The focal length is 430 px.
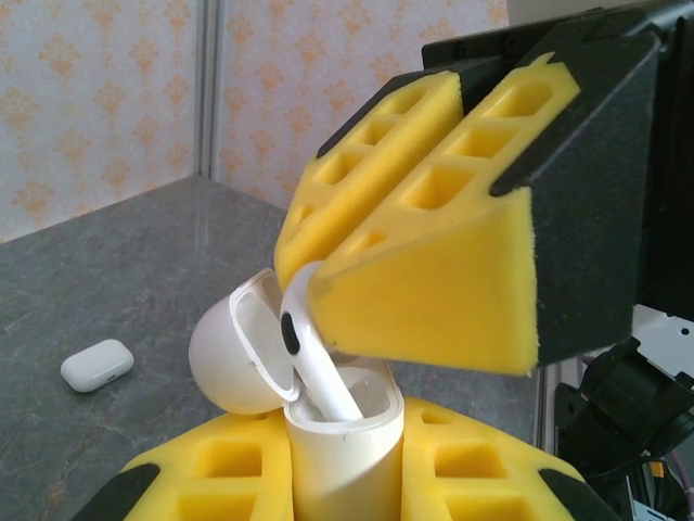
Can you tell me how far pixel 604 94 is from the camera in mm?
63

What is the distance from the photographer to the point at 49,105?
0.584 metres

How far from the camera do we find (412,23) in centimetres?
64.6

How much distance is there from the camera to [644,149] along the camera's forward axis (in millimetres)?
70

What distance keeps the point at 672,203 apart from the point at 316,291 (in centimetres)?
8.0

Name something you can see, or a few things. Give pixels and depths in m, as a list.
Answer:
- white earbud (312,364): 0.072 m
- open charging case (358,432): 0.065 m
- closed white case (95,364): 0.411 m

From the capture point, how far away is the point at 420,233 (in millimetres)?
65

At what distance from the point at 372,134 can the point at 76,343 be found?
468 millimetres

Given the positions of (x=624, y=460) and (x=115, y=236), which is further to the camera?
(x=115, y=236)

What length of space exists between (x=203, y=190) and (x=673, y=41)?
81.1cm

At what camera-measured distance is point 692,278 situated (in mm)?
94

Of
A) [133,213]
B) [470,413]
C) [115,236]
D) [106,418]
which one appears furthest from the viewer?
[133,213]

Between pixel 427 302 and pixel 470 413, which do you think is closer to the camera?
pixel 427 302

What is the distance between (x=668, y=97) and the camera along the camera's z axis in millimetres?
80

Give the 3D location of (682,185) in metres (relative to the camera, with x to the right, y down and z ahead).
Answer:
(0.072, -0.016, 0.089)

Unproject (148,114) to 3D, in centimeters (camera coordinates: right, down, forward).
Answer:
(-33.9, -25.7, 74.1)

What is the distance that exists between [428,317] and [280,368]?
0.027 metres

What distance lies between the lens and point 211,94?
821 mm
